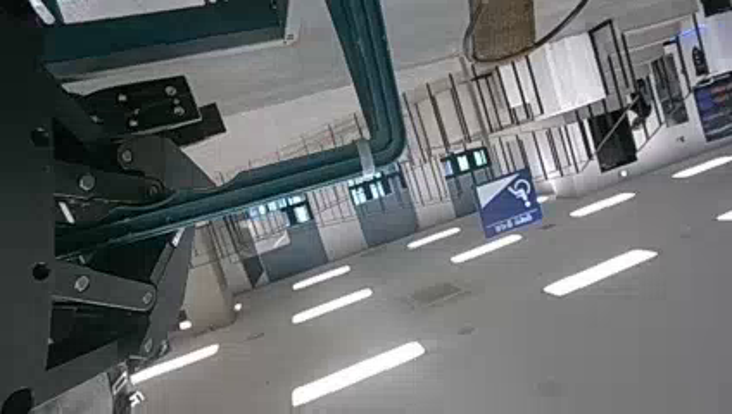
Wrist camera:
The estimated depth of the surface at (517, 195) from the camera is 12.1 ft.
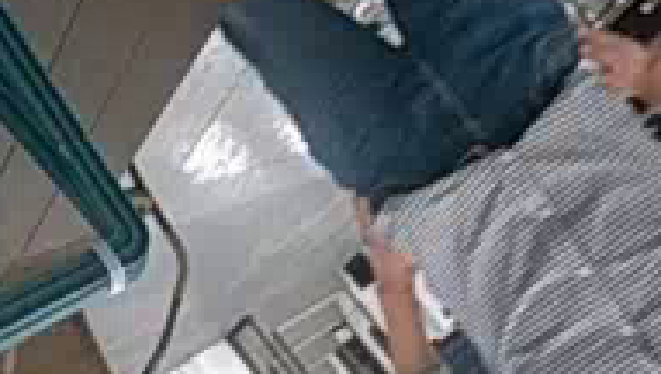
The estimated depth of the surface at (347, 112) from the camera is 3.5 ft.
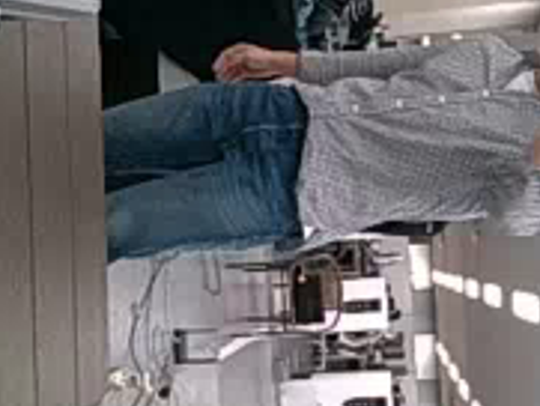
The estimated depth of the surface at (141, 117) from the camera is 4.5 ft.
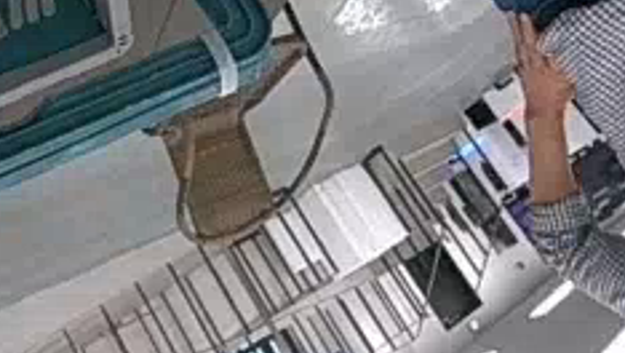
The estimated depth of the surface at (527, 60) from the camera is 3.0 ft.
